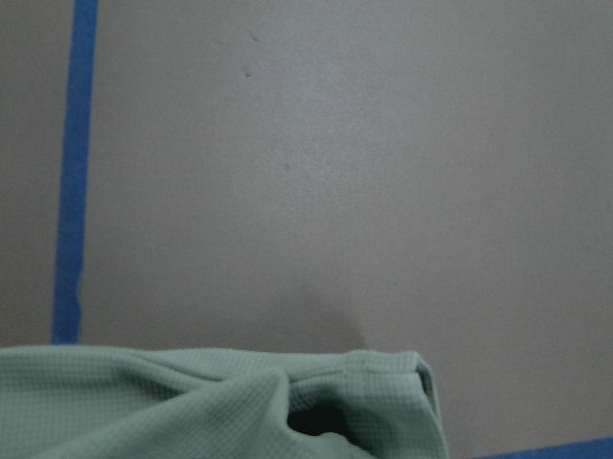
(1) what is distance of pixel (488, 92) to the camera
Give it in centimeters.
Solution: 24.7cm
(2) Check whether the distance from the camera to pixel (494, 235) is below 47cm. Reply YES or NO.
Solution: YES
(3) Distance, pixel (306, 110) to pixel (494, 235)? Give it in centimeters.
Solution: 11.4cm
